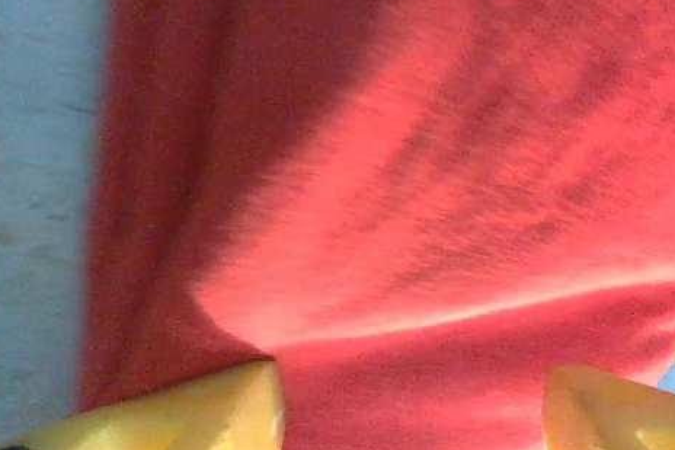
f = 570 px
Relative to the gripper, how far over to the left or right is the cloth at pixel column 489, row 128?
13 mm right
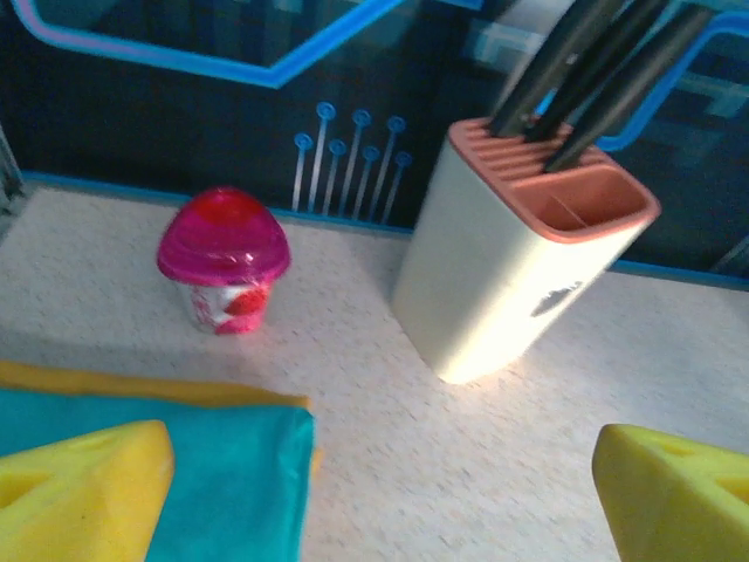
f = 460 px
Relative to the gripper, how far over to the left or right is the teal shirt at pixel column 224, row 470?
86 mm left
